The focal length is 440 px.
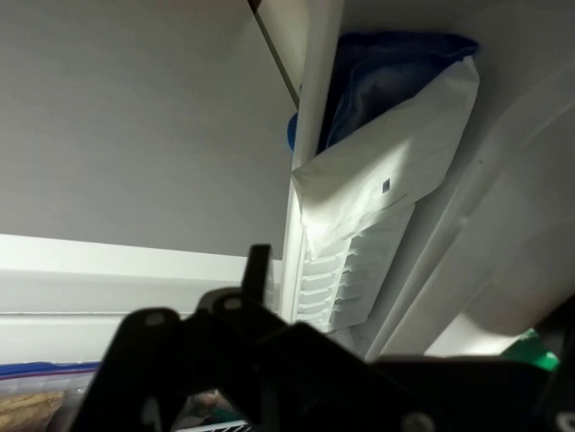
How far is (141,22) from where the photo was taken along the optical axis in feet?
3.10

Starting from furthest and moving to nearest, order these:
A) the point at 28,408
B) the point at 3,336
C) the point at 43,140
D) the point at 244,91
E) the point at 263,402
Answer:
the point at 244,91 > the point at 28,408 > the point at 43,140 > the point at 3,336 > the point at 263,402

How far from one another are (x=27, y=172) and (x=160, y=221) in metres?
0.17

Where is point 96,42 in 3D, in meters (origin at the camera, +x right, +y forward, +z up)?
(-0.339, 0.804, 0.308)

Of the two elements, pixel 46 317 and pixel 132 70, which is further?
pixel 132 70

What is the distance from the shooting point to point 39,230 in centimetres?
50.8

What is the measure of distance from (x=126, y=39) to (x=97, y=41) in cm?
6.8

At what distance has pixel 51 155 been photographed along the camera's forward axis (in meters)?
0.58

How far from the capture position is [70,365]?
2.040 ft

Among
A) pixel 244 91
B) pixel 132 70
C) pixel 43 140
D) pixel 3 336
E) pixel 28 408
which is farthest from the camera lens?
pixel 244 91

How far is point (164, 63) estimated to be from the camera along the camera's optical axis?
0.88 m

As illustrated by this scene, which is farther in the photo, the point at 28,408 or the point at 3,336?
the point at 28,408

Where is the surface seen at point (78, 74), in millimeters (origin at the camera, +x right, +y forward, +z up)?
(-331, 719, 226)

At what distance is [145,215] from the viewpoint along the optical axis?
23.65 inches

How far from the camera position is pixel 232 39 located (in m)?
1.15

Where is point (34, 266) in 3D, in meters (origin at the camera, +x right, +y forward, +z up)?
(-0.300, 0.540, -0.060)

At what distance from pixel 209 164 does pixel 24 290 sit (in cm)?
32.6

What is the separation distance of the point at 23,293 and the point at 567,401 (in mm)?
589

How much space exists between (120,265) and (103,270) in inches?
0.88

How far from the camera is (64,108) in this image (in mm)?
651

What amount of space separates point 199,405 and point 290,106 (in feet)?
2.26

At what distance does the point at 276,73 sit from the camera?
45.66 inches

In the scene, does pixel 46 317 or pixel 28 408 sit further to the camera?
pixel 28 408
